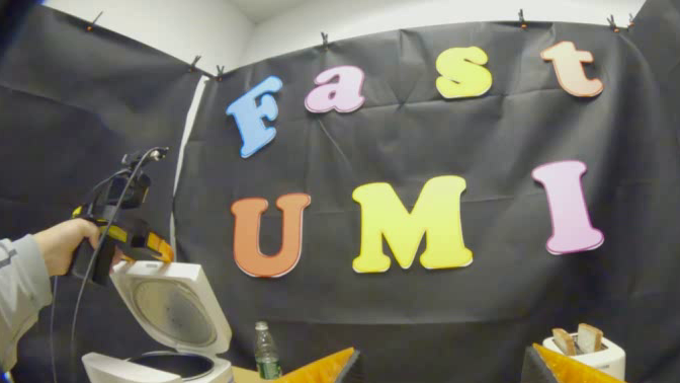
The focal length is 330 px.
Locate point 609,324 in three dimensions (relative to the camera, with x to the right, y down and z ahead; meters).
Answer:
(0.708, 0.408, 0.584)

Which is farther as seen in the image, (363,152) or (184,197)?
(184,197)

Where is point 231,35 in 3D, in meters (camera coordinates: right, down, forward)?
(-0.877, -1.257, 2.024)

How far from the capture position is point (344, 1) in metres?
1.885

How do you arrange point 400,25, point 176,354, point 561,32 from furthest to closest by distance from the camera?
point 400,25 > point 561,32 > point 176,354

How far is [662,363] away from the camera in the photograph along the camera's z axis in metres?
0.446

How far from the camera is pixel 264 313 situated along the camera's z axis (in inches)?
40.07

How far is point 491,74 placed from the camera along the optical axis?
3.355ft

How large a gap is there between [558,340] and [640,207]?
563 mm

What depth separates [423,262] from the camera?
89.5cm

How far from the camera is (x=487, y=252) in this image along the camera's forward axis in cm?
81.9

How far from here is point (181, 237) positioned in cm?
120.3

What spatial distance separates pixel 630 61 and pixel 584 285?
3.286 feet

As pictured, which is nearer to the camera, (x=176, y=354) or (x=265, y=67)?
(x=176, y=354)

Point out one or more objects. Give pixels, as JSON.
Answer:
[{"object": "white rice cooker", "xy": [159, 376]}]

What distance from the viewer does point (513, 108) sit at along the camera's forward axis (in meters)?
0.940

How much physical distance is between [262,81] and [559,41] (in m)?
1.257

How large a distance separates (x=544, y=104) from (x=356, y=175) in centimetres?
69.1
